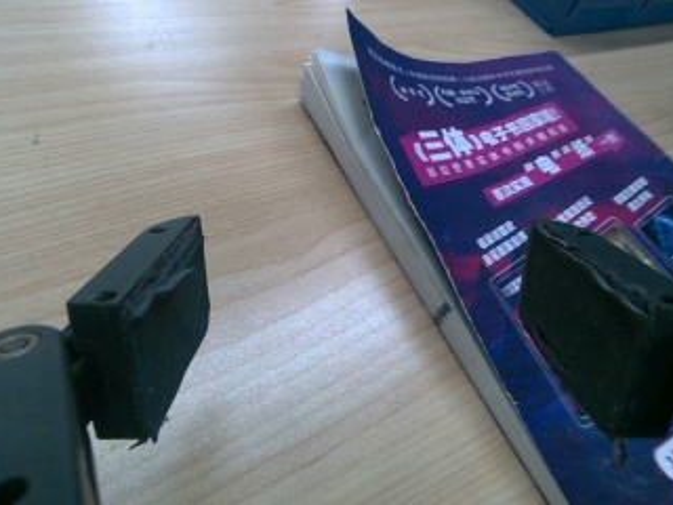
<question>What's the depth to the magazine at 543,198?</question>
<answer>About 0.21 meters.</answer>
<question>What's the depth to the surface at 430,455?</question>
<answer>About 0.14 meters.</answer>
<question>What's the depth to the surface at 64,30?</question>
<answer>About 0.22 meters.</answer>
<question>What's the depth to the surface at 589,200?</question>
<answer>About 0.21 meters.</answer>
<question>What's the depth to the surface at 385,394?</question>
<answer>About 0.15 meters.</answer>
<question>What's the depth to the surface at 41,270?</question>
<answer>About 0.15 meters.</answer>
